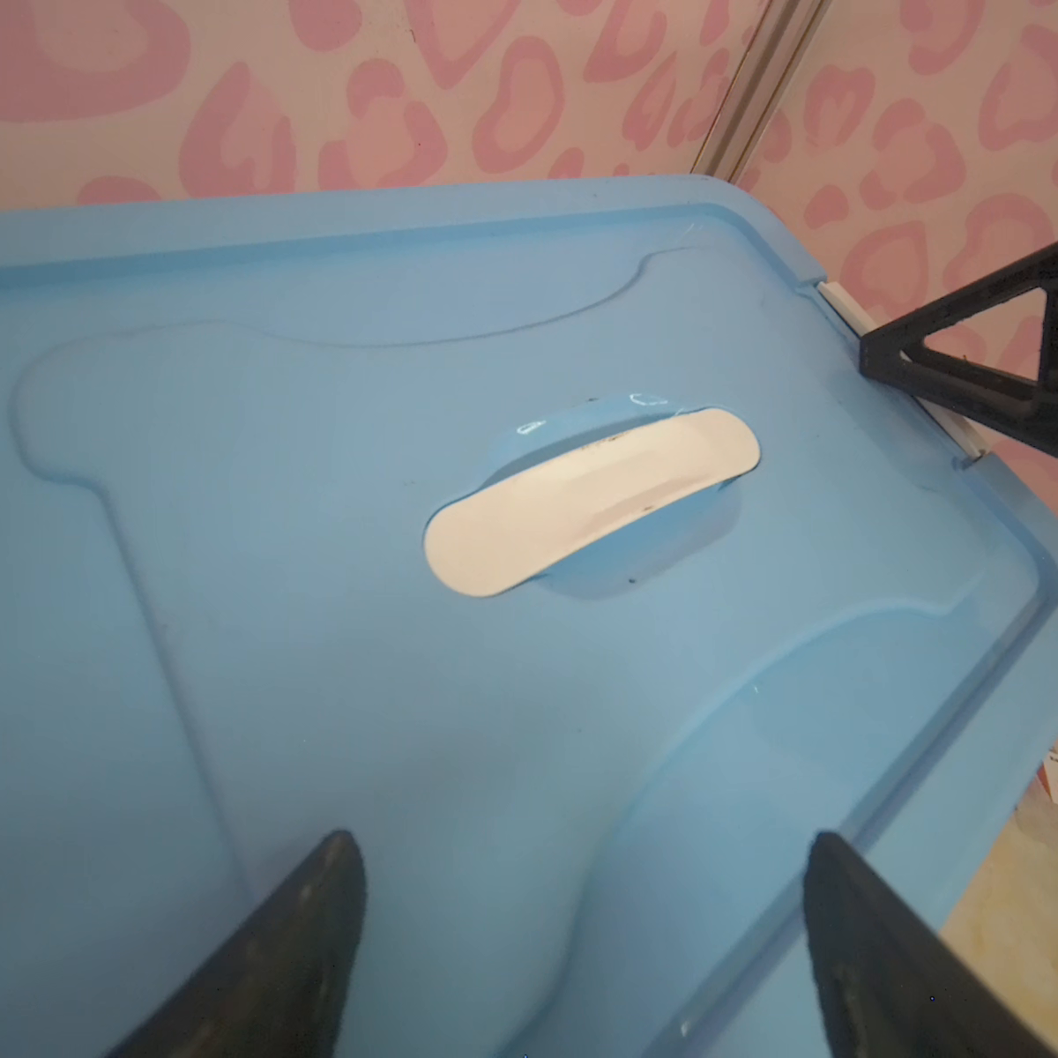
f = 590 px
Judging by eye, the white oval handle near (538,516) is 0.147 meters from the camera.
A gripper closing on the white oval handle near (538,516) needs an opening of about 0.024 meters.
The blue lid near (120,655) has a depth from the camera of 0.104 meters.
